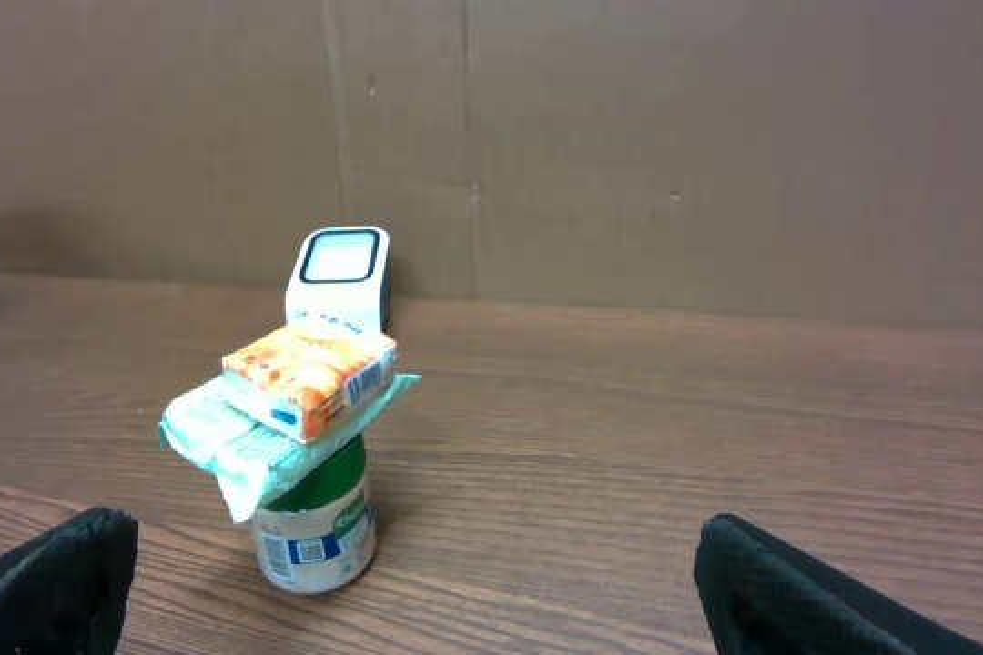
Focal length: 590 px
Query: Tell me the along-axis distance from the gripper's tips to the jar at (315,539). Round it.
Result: About 0.15 m, forward only.
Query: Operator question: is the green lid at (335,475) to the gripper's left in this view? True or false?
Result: true
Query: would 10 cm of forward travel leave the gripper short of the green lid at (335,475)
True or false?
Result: true
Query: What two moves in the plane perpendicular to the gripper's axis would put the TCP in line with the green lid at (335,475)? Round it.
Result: Move 0.04 m to the left and 0.12 m down.
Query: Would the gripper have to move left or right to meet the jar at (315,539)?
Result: That's left.
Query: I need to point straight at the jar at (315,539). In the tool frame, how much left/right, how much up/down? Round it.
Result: Aligning the claw with the jar at (315,539) in gripper coordinates takes 0.05 m to the left and 0.15 m down.
